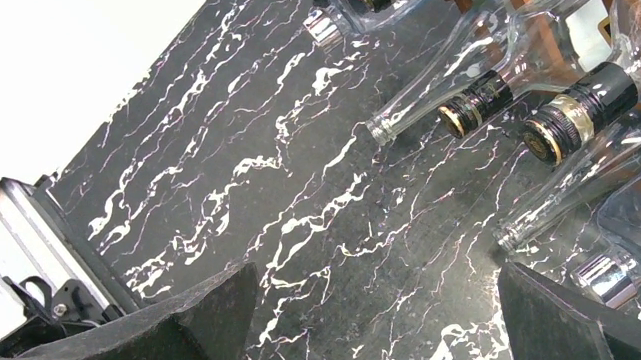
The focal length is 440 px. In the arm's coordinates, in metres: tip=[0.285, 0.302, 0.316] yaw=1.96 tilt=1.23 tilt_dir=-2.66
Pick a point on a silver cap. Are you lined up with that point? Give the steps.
Silver cap: at (601, 276)
Where the gripper would land, going straight down: (458, 332)
Error right in the picture ≈ 0.101 m
Error up in the picture ≈ 0.018 m
Picture right, in the arm's axes = (cos(yaw), sin(yaw)) = (cos(1.96), sin(1.96)) = (-0.379, 0.925)
Picture up, in the arm's axes = (-sin(yaw), cos(yaw)) = (-0.925, -0.379)
Move = error right * picture right + error up * picture up = 0.101 * (-0.379, 0.925) + 0.018 * (-0.925, -0.379) = (-0.055, 0.087) m
Goal = tip + move = (0.285, 0.302) + (-0.055, 0.087) = (0.230, 0.389) m
Length of the move = sqrt((-0.055)^2 + 0.087^2) = 0.103 m
Lined up (within 0.02 m)? 0.103 >= 0.02, so no
